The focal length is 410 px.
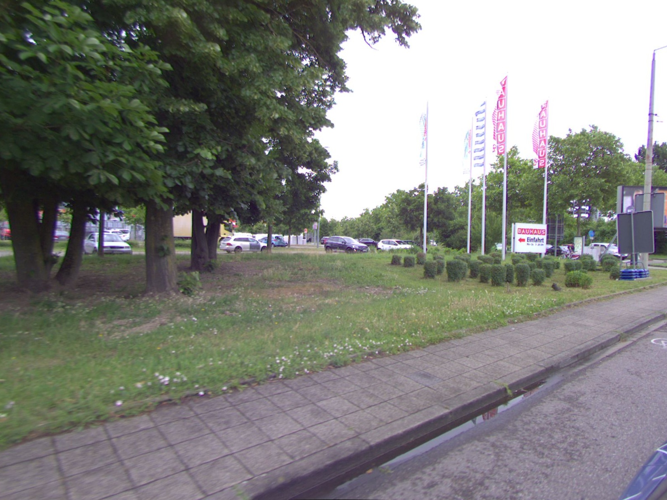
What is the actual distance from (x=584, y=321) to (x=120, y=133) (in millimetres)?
8504

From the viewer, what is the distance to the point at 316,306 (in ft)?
27.6

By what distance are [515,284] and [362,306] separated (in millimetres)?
8569

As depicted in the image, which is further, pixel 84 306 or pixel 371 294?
pixel 371 294

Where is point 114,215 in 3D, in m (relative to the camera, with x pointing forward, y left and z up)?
(11.17, 5.89, 0.89)

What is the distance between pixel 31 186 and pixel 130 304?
3.10 m

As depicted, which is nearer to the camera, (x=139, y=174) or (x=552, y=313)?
(x=139, y=174)

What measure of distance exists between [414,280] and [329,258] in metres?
8.08

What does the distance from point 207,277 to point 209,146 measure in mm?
7268

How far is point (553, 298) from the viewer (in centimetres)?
926

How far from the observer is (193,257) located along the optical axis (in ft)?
51.3

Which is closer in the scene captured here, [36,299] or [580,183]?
[36,299]

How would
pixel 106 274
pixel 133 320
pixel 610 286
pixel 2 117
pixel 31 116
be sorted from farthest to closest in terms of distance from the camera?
pixel 106 274, pixel 610 286, pixel 133 320, pixel 2 117, pixel 31 116

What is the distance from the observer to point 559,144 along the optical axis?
1688 inches

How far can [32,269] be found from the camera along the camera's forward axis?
8840 mm

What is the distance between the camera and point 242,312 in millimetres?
7401

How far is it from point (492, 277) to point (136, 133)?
1144 cm

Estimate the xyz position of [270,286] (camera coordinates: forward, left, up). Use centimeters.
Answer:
(1170, 178, -98)

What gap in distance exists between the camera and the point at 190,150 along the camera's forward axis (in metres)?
7.88

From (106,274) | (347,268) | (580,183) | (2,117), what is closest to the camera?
(2,117)

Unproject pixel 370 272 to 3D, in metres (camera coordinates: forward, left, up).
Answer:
(15.47, -1.39, -0.80)

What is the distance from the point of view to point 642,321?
303 inches

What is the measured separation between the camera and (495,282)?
44.8 feet
